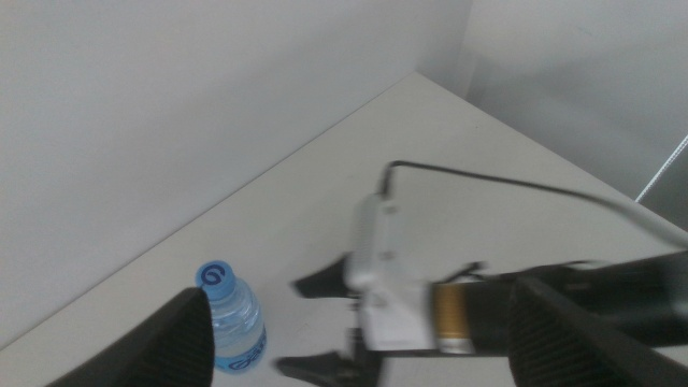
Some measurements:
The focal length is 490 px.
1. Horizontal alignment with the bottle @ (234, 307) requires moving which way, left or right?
left
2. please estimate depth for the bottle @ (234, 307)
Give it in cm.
43.0 centimetres
